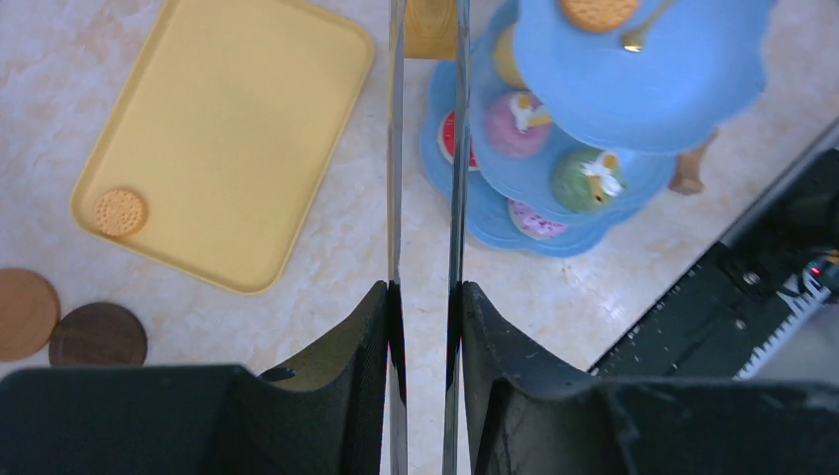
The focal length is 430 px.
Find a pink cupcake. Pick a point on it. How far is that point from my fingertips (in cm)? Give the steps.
Where the fingertips would meet: at (426, 293), depth ≈ 14.9 cm
Pink cupcake: at (516, 139), depth ≈ 34.8 cm
Forward = object depth - fingertip depth = 34.8 - 14.9 = 19.9 cm
Right of the fingertips ≈ 7.4 cm
Down from the fingertips ≈ -10.0 cm
Total distance = √(forward² + right² + down²) = √(19.9² + 7.4² + (-10.0)²) = 23.5 cm
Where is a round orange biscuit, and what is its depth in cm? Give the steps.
Pixel: (121, 213)
Opposite edges: (94, 213), (146, 213)
Apparent size = 146 - 94 = 52 px
Actual size ≈ 5.1 cm
Depth = focal length · actual size / apparent size = 430 · 5.1 / 52 = 42.2 cm
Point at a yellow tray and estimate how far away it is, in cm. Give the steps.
Pixel: (220, 138)
Opposite edges: (124, 85), (324, 172)
Apparent size = √((324 - 124)² + (172 - 85)²) = 218 px
Actual size ≈ 22.2 cm
Depth = focal length · actual size / apparent size = 430 · 22.2 / 218 = 43.8 cm
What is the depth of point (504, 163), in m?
0.363
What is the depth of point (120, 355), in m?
0.419
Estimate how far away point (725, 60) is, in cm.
26.6
